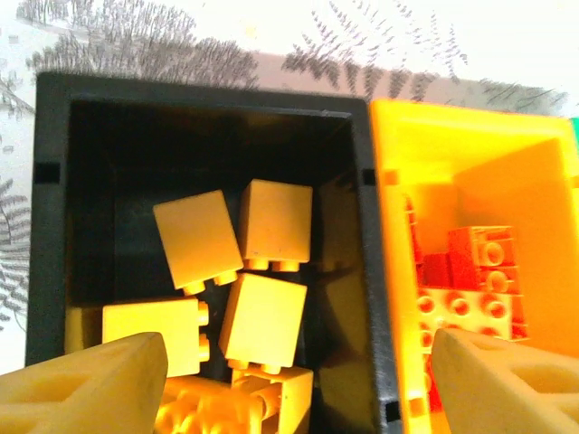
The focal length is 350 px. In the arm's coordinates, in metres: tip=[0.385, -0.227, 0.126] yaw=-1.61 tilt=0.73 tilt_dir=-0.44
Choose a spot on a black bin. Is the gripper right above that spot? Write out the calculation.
Black bin: pixel (123, 146)
Where the gripper would land: (246, 324)
Gap right in the image ≈ -0.057 m
Gap up in the image ≈ 0.077 m
Image right, in the arm's axes = (cos(yaw), sin(yaw)) = (cos(-1.61), sin(-1.61)) = (-0.039, -0.999)
Image up, in the arm's axes = (-sin(yaw), cos(yaw)) = (0.999, -0.039)
Move = gap right * image right + gap up * image up = -0.057 * (-0.039, -0.999) + 0.077 * (0.999, -0.039) = (0.079, 0.054) m
New position = tip + move = (0.385, -0.227) + (0.079, 0.054) = (0.464, -0.173) m
Distance to move = sqrt(0.079^2 + 0.054^2) = 0.096 m
Lined up (within 0.02 m)? 0.096 >= 0.02, so no
